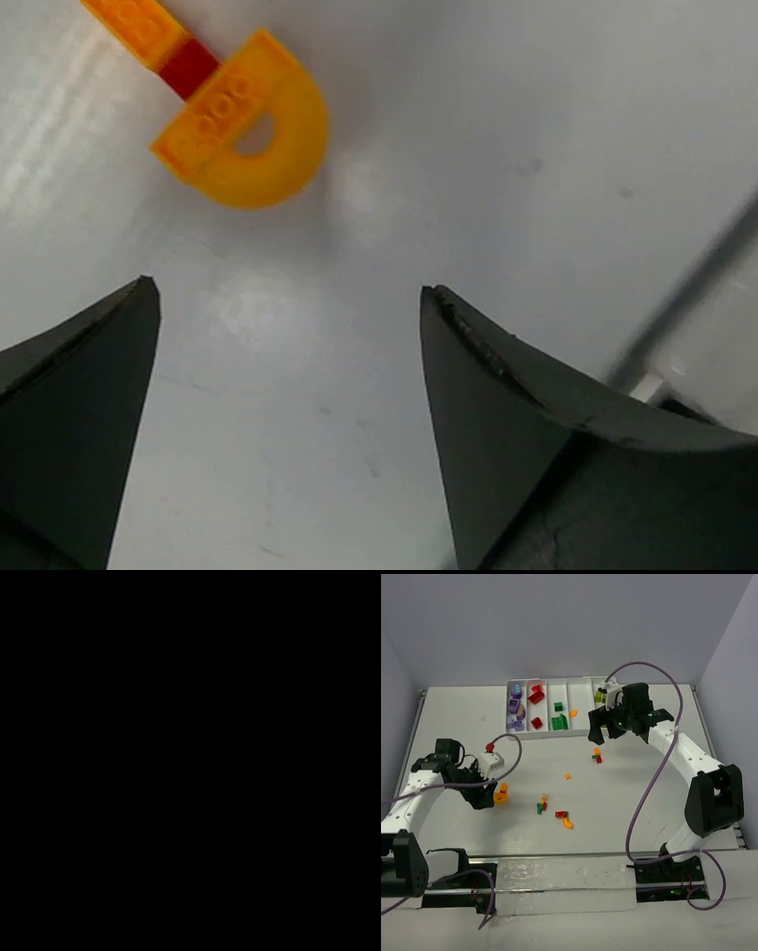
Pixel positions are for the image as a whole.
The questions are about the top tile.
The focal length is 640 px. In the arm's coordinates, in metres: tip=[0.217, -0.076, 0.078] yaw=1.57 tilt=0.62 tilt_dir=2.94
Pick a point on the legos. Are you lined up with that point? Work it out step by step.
Legos: at (221, 107)
Spot straight below the gripper: (267, 213)
Offset right in the image ≈ -0.014 m
Offset up in the image ≈ 0.039 m
Image right, in the arm's axes = (cos(yaw), sin(yaw)) = (cos(1.57), sin(1.57)) = (0.001, 1.000)
Image up, in the arm's axes = (-sin(yaw), cos(yaw)) = (-1.000, 0.001)
Move = offset right × image right + offset up × image up = -0.014 × (0.001, 1.000) + 0.039 × (-1.000, 0.001) = (-0.039, -0.014) m
New position = tip + move = (0.217, -0.076) + (-0.039, -0.014) = (0.178, -0.090) m
Distance to move = √((-0.039)² + (-0.014)²) = 0.041 m
Lined up (within 0.02 m)? 0.041 ≥ 0.02, so no
